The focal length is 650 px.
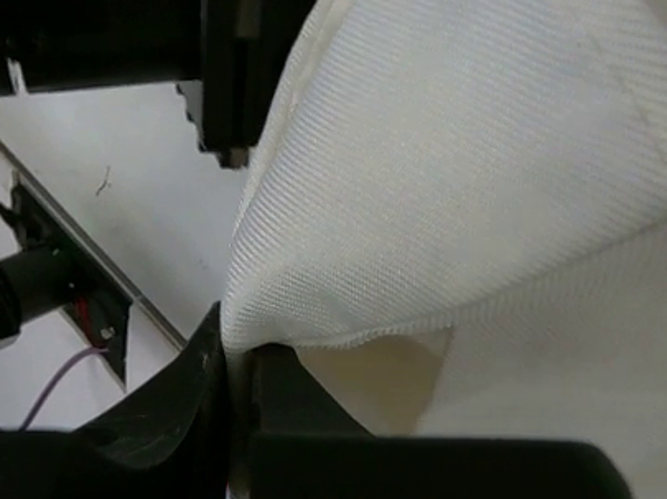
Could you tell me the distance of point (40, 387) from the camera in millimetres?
768

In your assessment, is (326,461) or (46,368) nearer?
(326,461)

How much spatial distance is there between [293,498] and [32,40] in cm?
18.5

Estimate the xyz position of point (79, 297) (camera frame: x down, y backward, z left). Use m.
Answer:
(0.044, -0.575, 0.232)

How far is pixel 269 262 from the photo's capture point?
0.12 metres

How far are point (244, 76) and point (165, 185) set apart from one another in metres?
0.25

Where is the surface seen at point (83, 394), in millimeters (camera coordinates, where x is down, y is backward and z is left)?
(157, -680, 271)

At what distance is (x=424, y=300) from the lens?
121 millimetres

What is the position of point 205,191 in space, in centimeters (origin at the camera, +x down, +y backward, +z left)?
(-3.7, -40.9, 8.3)

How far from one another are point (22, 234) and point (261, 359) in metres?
0.59

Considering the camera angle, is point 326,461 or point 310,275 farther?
point 310,275

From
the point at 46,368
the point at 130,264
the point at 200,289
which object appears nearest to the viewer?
the point at 200,289

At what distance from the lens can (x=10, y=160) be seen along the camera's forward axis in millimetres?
600

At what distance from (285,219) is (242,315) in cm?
2.0

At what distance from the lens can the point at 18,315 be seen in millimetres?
528

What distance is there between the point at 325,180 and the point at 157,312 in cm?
42.0

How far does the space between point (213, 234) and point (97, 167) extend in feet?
0.46

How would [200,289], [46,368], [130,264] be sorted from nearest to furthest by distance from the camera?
[200,289]
[130,264]
[46,368]

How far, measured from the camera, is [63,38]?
0.598 feet

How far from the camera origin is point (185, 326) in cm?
48.8

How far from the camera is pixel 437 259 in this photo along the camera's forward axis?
121mm

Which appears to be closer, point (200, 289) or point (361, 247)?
point (361, 247)

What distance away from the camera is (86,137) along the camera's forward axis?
490 mm
